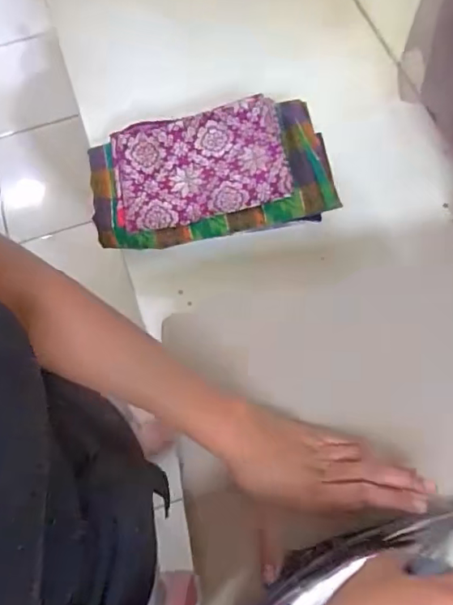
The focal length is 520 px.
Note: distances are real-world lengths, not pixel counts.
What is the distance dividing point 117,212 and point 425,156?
43.9 centimetres

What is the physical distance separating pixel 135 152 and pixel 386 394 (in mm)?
408

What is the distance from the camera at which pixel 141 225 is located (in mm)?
624

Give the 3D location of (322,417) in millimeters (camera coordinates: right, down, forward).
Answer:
(92, 109, 516)

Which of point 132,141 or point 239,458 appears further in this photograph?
point 132,141

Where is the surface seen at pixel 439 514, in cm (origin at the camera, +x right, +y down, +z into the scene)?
(17.5, 17.2, 44.8)

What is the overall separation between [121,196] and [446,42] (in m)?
0.423

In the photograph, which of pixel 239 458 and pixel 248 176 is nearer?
pixel 239 458

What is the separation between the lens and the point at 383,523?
45.2cm

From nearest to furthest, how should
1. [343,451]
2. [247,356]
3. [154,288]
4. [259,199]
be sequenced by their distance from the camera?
[343,451]
[247,356]
[259,199]
[154,288]

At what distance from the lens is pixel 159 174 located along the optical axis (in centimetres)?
64.1

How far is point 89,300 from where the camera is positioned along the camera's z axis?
14.87 inches

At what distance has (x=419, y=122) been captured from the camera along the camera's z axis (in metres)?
0.733

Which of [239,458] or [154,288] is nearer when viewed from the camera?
[239,458]

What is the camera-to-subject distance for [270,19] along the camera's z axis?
106.5 cm

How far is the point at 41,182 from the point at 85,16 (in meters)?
0.839

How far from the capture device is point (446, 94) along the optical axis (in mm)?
644

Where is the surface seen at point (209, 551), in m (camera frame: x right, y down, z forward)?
(-0.015, 0.204, 0.444)

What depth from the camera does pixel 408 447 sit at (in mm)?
503

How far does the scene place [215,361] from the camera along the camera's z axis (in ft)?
1.713

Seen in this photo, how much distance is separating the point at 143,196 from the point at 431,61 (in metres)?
0.397

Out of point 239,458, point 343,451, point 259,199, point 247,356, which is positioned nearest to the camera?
point 239,458

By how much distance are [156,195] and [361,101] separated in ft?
1.187
